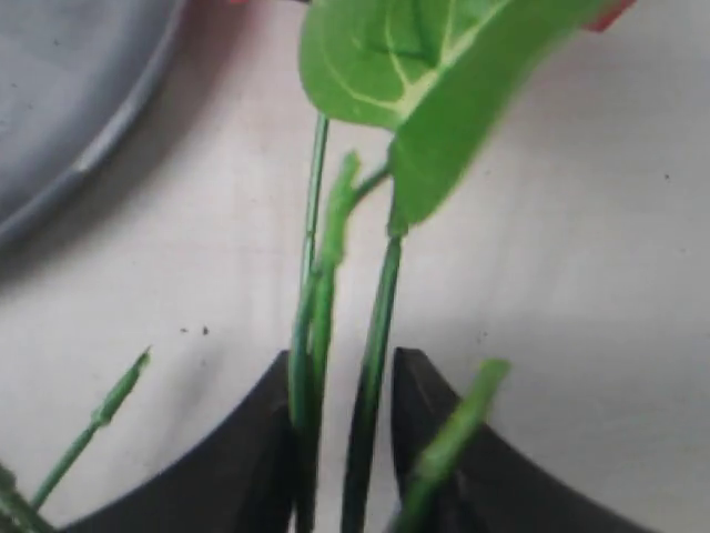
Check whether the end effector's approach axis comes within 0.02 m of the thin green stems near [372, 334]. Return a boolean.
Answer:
True
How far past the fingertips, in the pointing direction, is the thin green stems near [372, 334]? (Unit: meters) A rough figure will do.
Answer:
About 0.04 m
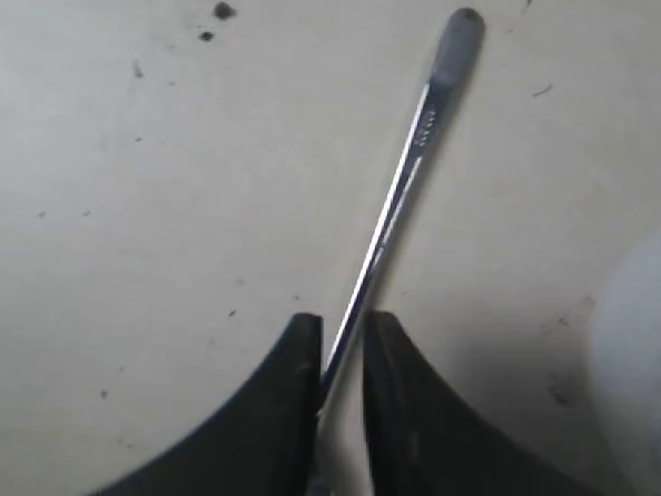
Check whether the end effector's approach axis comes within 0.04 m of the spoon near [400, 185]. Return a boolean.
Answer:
True
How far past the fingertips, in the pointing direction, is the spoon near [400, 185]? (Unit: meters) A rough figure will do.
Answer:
About 0.07 m
